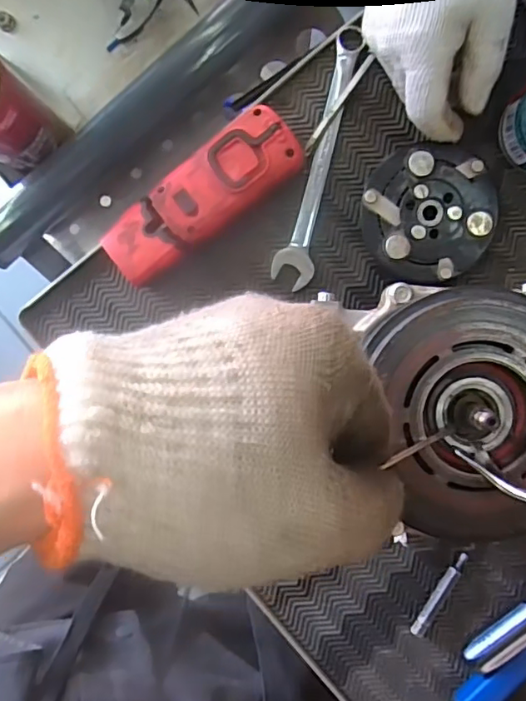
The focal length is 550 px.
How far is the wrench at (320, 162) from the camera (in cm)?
42.9
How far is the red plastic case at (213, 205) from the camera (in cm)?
42.0
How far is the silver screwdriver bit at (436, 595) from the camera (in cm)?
44.0
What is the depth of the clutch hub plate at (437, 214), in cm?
41.5
